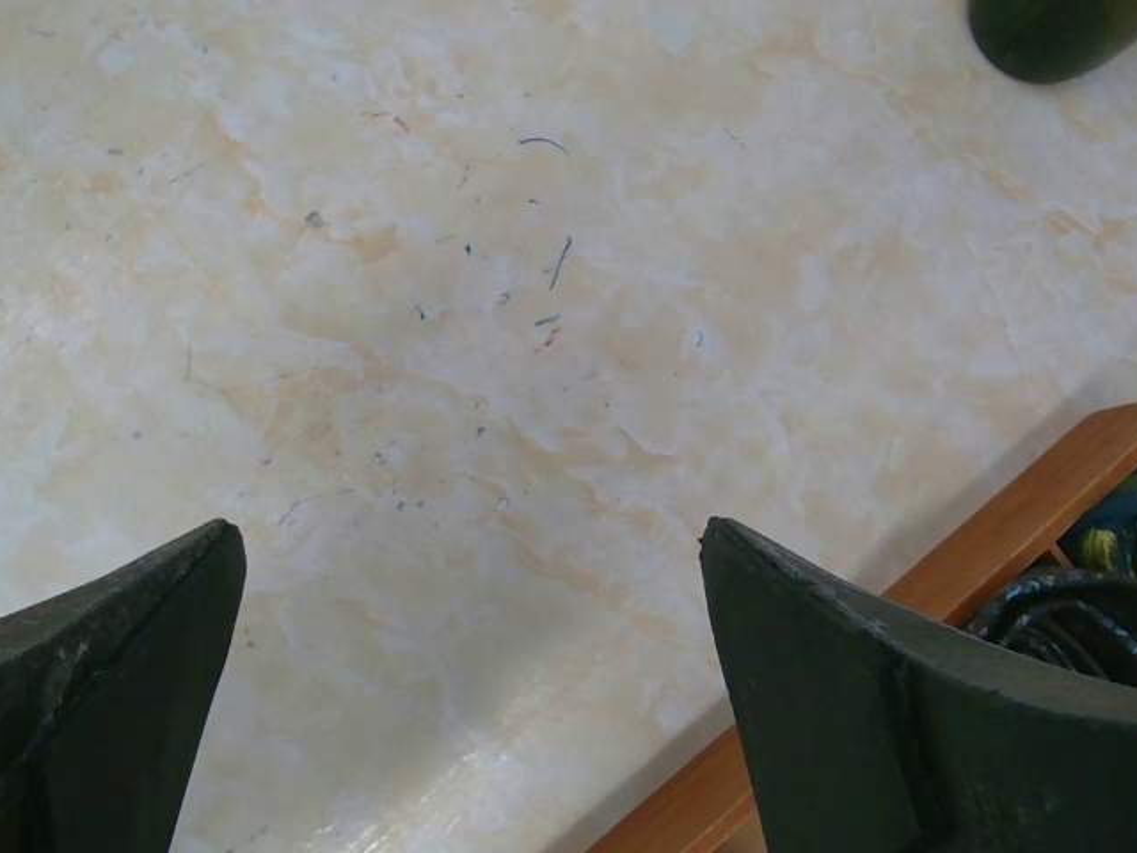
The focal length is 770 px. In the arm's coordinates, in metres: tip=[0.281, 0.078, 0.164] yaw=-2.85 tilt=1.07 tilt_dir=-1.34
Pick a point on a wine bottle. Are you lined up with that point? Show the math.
Wine bottle: at (1049, 39)
Going straight down, the gripper lands at: (435, 561)
Error right in the image ≈ 0.263 m
Error up in the image ≈ 0.227 m
Image right, in the arm's axes = (cos(yaw), sin(yaw)) = (cos(-2.85), sin(-2.85)) = (-0.958, -0.287)
Image up, in the arm's axes = (-sin(yaw), cos(yaw)) = (0.287, -0.958)
Move = error right × image right + error up × image up = 0.263 × (-0.958, -0.287) + 0.227 × (0.287, -0.958) = (-0.187, -0.293) m
Target = tip + move = (0.281, 0.078) + (-0.187, -0.293) = (0.094, -0.215) m
Length of the move = √((-0.187)² + (-0.293)²) = 0.348 m
Lined up (within 0.02 m)? 0.348 ≥ 0.02, so no
